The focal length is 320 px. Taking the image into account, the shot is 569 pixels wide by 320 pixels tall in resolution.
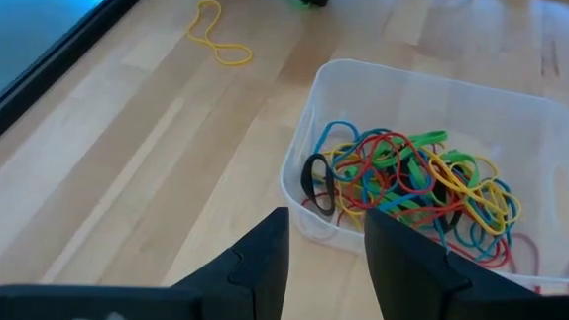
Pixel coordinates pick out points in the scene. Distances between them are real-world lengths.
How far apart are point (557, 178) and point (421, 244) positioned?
0.310 m

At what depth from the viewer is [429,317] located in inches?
2.46

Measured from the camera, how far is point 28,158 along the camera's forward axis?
320mm

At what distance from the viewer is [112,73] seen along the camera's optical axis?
1.245 feet

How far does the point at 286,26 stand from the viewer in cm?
41.7

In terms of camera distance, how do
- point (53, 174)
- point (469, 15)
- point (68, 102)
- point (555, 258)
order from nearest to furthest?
point (555, 258) < point (53, 174) < point (68, 102) < point (469, 15)

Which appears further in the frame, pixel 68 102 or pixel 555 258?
pixel 68 102

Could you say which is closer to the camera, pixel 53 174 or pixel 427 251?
pixel 427 251

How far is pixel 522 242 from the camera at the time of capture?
263 mm

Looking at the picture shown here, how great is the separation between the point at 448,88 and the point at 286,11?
24.2cm

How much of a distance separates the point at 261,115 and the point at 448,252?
0.933 feet

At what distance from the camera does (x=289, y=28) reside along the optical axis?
0.414m

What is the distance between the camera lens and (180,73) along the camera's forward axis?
14.84 inches

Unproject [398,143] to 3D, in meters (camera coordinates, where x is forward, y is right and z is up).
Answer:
(0.278, 0.099, 0.015)

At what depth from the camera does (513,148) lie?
0.312 m

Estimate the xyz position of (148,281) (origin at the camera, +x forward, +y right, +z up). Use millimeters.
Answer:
(256, -110, -98)

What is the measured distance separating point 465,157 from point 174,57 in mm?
334
